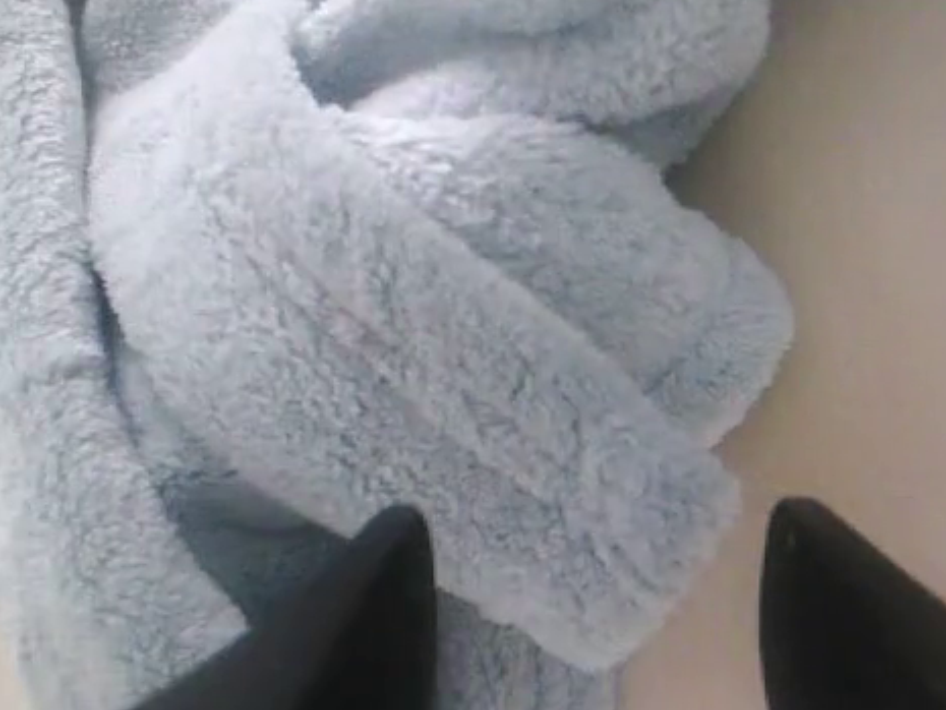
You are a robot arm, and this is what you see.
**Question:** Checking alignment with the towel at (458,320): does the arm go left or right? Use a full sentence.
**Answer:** Compared with the jaws, the towel at (458,320) is off to the left.

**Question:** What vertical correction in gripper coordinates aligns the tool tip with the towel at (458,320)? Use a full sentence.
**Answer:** The TCP, moving up or down in the gripper's own frame to center on the towel at (458,320), needs to go 25 mm up.

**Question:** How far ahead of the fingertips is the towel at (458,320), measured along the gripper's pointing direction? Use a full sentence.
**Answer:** The gripper's remaining advance to be level with the towel at (458,320) is 38 mm.

